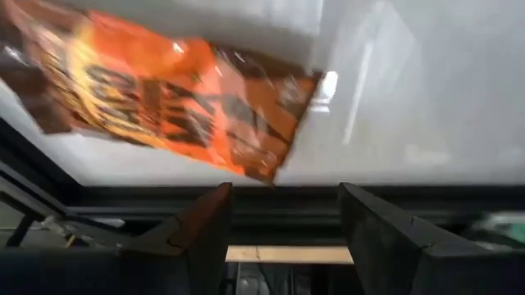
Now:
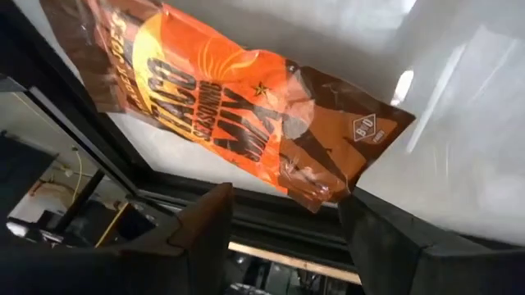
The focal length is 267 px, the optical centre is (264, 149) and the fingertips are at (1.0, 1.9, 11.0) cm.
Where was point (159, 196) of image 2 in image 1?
[94, 210]
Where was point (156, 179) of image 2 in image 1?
[86, 193]
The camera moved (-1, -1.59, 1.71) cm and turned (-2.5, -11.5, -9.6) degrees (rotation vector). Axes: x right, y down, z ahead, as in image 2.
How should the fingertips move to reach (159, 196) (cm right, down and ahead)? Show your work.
Match in image 1: (94, 210)
Lens distortion: small
Without the rotation = (94, 210) rotated by (2.5, 11.5, 9.6) degrees = (156, 171)
Disparity in y = 171 - 196 = -25 px
Pixels from centre = 171 - 149 = 22 px
Depth = (focal length × move down - pixels from centre × move ahead) / disparity = (267 × (-1.59) - 22 × 1.71) / (-25) = (-424.53 - 37.62) / (-25) = -462.15 / (-25) = 18.5 cm
Right of the camera = (x - centre x) × depth / focal length = (159 - 264) × 18.5 / 267 = -7.3 cm
Down from the camera = (y - centre y) × depth / focal length = (196 - 149) × 18.5 / 267 = 3.3 cm
Offset = (right, down, depth) - fingertips = (-7.3, 3.3, 18.5) - (1.0, 1.9, 11.0) = (-8.3, 1.4, 7.5) cm
Would the fingertips close on that exact spot? no
